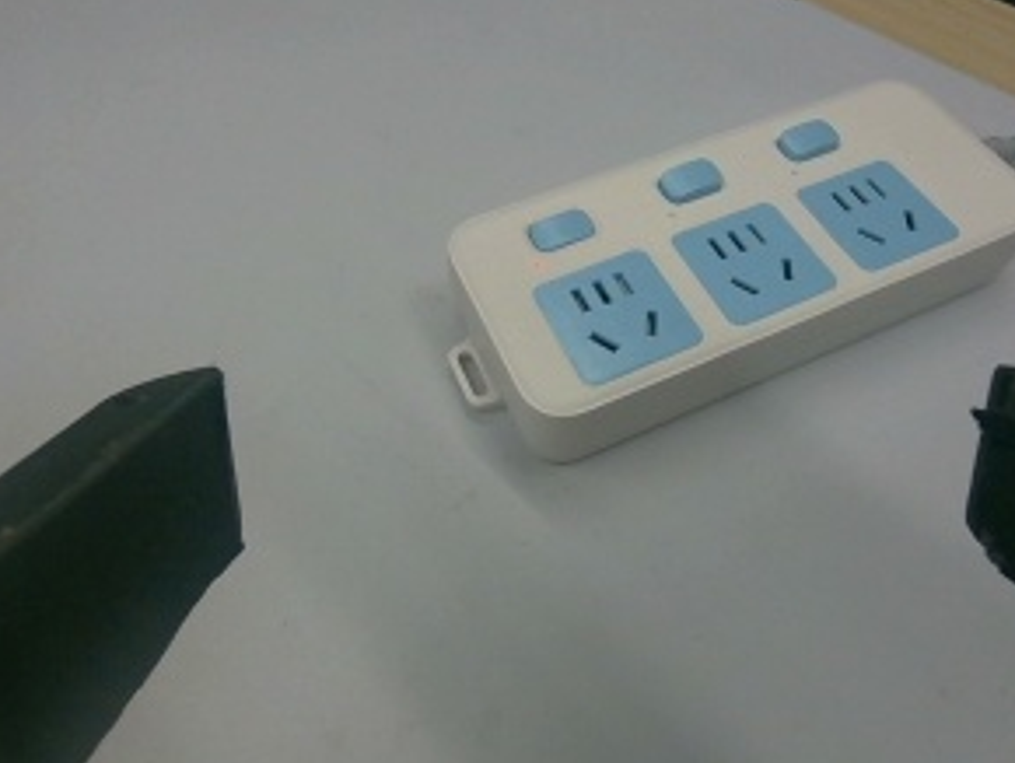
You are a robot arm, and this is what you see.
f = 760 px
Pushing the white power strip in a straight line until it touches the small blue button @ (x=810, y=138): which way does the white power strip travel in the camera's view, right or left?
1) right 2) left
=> 1
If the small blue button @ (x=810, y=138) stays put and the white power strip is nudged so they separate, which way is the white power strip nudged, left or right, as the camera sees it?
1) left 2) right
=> 1
